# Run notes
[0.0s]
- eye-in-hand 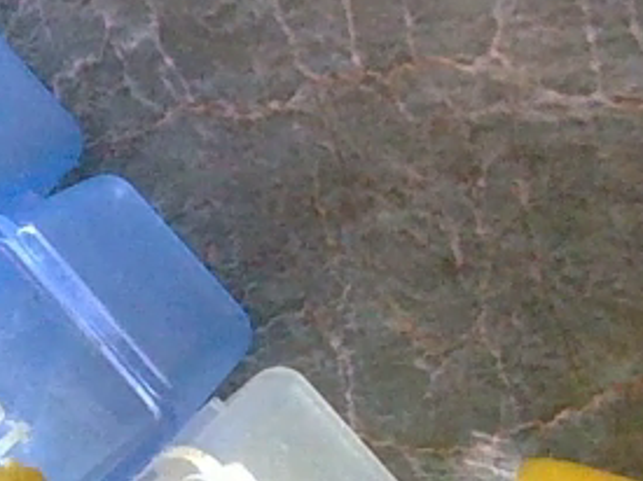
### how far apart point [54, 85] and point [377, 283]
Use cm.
4.3 centimeters

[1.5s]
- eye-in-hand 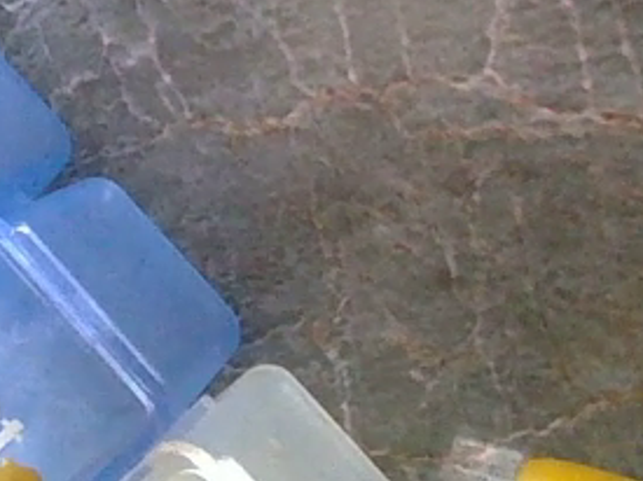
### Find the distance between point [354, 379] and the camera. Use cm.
10.4 centimeters

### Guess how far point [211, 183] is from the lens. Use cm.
10.2 centimeters

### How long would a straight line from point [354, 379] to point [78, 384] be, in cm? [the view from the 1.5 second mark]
3.1 centimeters

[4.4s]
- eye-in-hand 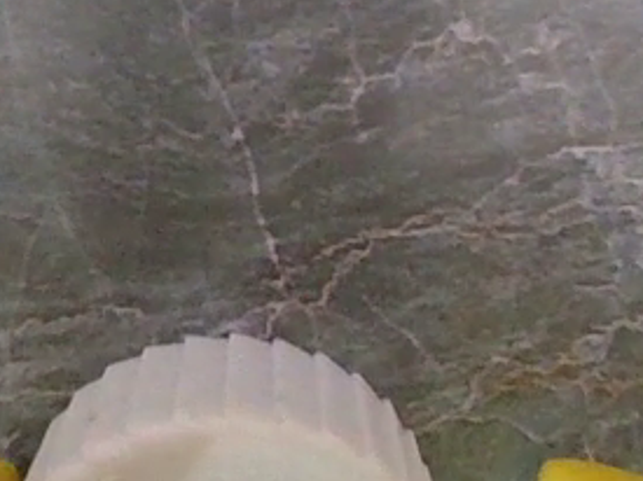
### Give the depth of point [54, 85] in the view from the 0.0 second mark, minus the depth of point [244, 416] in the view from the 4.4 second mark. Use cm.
2.6 centimeters

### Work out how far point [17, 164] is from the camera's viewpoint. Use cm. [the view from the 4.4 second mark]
8.3 centimeters

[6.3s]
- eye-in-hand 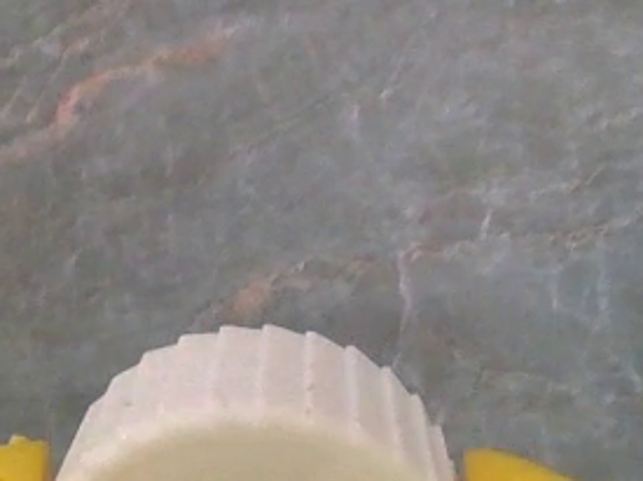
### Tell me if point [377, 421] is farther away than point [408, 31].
No

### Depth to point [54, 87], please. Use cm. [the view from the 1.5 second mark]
10.4 centimeters

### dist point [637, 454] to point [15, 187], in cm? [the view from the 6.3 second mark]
26.8 centimeters

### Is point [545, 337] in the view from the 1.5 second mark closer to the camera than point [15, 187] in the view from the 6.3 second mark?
Yes

